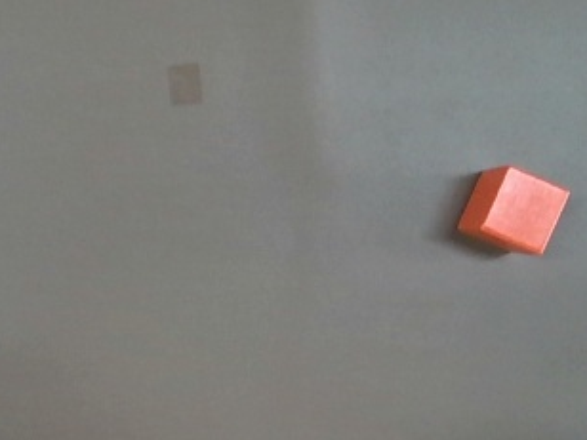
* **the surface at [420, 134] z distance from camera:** 59.3 cm
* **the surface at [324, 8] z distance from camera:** 58.1 cm
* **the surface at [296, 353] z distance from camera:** 57.9 cm
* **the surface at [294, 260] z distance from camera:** 57.8 cm
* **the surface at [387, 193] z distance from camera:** 59.0 cm
